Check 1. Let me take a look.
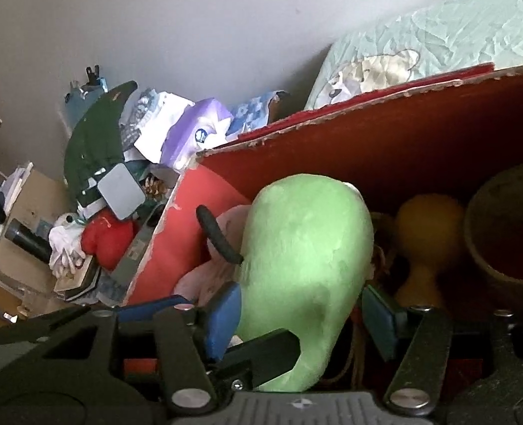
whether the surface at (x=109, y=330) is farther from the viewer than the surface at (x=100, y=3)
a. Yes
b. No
b
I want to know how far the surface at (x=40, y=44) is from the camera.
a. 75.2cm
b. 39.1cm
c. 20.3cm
a
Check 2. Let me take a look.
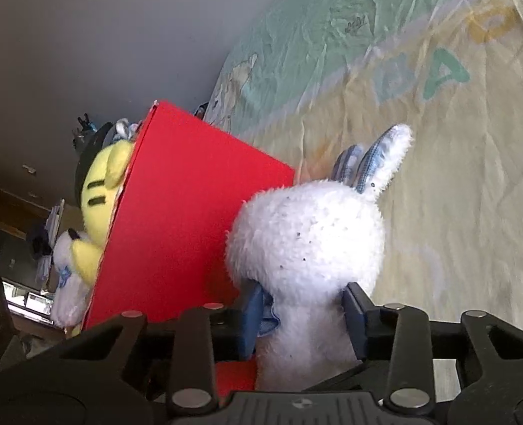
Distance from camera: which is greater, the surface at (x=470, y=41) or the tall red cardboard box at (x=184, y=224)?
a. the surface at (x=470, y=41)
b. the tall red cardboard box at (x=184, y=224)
b
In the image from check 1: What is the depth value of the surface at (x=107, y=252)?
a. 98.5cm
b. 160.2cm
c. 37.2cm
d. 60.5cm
d
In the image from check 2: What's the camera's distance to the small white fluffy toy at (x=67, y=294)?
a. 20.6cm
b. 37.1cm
b
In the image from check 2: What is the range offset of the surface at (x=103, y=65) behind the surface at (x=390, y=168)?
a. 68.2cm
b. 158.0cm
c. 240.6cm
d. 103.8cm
a
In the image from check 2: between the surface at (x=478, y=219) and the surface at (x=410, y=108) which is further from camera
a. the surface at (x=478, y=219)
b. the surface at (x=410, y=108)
b
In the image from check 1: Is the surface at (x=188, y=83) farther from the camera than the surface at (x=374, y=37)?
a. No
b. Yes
b
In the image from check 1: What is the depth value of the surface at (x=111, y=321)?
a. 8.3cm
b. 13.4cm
a
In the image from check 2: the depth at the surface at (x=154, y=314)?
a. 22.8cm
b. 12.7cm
a
